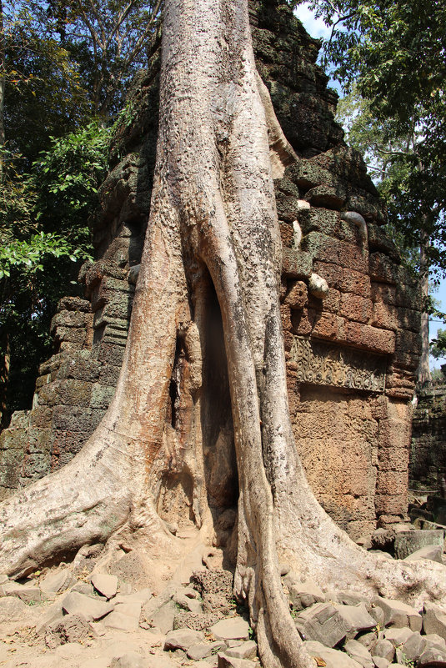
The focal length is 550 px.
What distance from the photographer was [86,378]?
4043mm

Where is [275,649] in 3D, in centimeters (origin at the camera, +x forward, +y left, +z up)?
(218, -21, -125)

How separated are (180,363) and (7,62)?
21.6 ft

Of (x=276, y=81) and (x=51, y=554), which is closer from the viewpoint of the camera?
(x=51, y=554)

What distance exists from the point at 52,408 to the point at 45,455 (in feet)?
1.11

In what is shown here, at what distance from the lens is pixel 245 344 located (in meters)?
3.14

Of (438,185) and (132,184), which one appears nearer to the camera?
(132,184)

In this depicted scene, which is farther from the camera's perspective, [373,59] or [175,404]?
[373,59]

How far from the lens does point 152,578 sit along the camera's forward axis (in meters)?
2.82

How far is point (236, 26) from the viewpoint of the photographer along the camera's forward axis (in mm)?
3947

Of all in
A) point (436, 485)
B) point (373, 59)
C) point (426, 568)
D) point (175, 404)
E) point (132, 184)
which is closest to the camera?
point (426, 568)

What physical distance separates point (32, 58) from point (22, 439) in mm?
6916

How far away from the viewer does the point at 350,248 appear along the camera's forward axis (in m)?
4.95

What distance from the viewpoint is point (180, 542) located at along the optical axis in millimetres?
3084

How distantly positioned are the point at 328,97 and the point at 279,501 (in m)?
4.54

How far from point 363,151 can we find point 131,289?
50.5 feet

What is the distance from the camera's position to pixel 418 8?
575 cm

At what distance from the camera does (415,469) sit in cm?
970

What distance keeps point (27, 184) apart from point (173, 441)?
4229 millimetres

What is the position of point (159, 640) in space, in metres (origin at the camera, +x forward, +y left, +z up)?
(2.38, 0.28, -1.33)

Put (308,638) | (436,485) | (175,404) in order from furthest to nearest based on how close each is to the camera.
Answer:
(436,485), (175,404), (308,638)

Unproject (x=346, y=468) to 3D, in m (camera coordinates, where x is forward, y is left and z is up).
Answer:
(4.75, -1.07, -1.17)

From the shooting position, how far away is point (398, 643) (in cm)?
239
